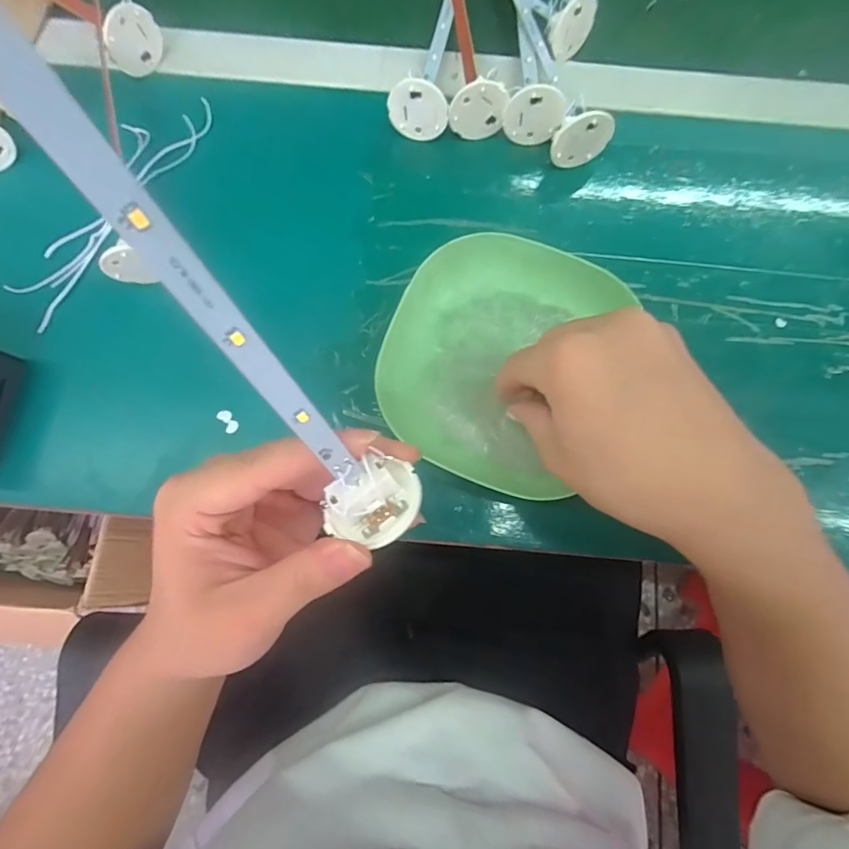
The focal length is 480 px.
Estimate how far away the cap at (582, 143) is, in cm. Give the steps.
Endpoints: (551, 139), (611, 139)
Real size ≈ 3.8 cm
Size in the image = 611 - 551 = 60 px
Depth = focal length * real size / size in the image = 480 * 3.8 / 60 = 30.4 cm
